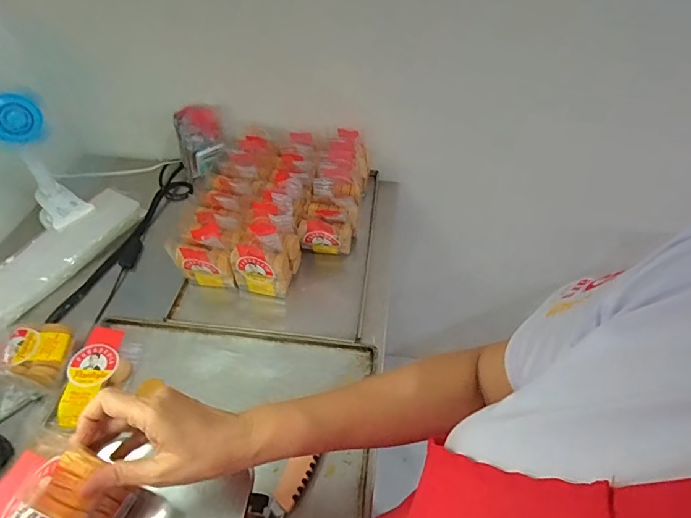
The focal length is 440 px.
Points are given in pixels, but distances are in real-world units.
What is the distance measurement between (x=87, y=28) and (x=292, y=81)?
0.434 m

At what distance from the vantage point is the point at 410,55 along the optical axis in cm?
54.9

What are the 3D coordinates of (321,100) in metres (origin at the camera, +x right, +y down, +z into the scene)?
(-0.048, -0.315, 0.857)

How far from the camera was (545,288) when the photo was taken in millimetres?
1133

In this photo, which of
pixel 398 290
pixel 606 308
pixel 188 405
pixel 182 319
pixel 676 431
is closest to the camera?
pixel 676 431

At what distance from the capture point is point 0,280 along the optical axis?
2.375ft

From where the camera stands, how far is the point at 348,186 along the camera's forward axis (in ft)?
2.636

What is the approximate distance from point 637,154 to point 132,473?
0.800m

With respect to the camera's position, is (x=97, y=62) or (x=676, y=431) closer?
(x=676, y=431)

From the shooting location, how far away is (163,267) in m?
0.807

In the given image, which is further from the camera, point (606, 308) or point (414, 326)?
point (414, 326)

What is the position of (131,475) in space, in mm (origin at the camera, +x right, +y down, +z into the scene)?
(-157, 159, 328)

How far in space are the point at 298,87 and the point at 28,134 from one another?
46.5 centimetres

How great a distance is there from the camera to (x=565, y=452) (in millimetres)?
218

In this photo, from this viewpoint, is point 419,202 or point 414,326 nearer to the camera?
point 419,202

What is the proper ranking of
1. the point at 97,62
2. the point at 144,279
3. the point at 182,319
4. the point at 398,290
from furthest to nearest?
the point at 398,290, the point at 97,62, the point at 144,279, the point at 182,319

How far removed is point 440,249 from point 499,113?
506 mm

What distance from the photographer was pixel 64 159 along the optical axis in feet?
3.281

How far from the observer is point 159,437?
33.6 centimetres

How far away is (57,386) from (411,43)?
664 mm

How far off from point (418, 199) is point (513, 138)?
0.307 m

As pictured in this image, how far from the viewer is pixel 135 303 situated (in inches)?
30.63

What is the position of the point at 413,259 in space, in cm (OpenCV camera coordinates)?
(18.2, -0.2, 117.3)
